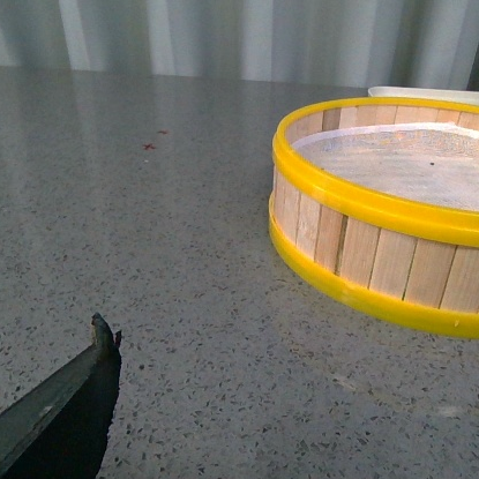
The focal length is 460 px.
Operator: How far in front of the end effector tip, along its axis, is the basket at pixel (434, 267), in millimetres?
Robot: 103 mm
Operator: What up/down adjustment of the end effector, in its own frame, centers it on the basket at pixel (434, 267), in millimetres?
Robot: 41 mm down
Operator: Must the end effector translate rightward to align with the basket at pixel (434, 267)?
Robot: yes
